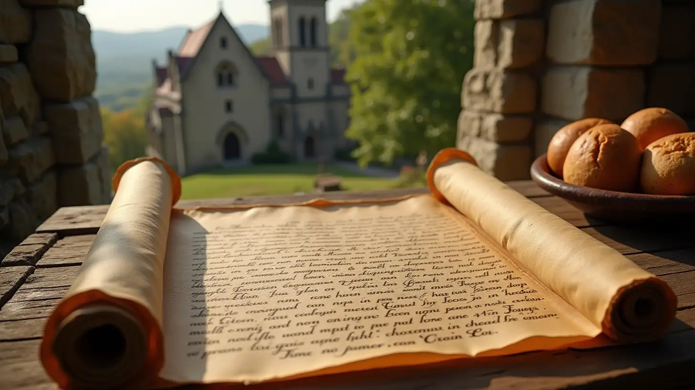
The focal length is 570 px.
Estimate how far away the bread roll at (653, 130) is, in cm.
68.6
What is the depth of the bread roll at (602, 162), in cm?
64.1
